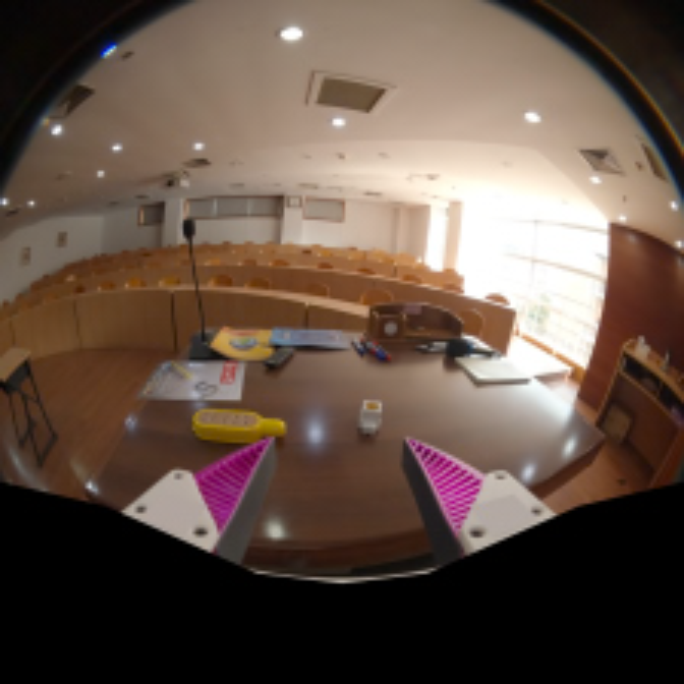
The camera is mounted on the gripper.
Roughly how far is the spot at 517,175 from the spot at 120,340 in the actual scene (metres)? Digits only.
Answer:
5.45
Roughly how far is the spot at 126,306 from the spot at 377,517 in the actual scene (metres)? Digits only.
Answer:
3.55
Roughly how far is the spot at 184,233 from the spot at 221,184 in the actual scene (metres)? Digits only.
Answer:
5.52
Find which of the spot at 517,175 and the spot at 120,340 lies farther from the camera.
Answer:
spot at 120,340
